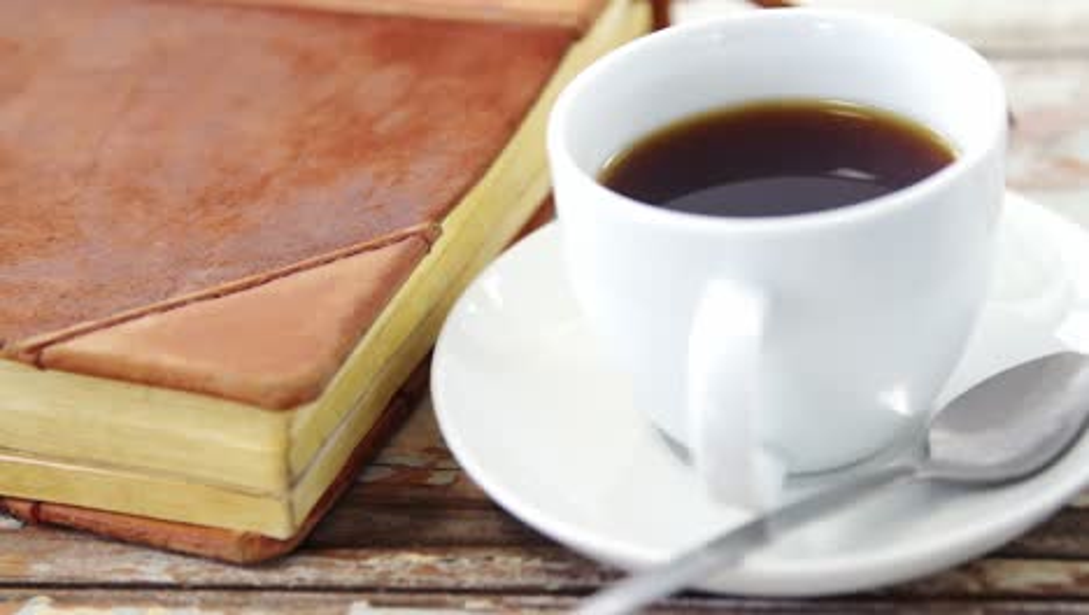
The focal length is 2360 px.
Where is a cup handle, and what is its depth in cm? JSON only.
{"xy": [731, 397], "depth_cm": 40.9}
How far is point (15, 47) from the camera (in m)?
0.60
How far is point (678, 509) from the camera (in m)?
0.45
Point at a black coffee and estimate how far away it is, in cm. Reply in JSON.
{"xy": [778, 157], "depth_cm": 47.4}
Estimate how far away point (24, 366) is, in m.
0.47
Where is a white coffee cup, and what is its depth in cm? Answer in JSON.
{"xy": [796, 280], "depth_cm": 41.4}
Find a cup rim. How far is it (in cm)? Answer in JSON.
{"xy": [771, 222], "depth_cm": 41.0}
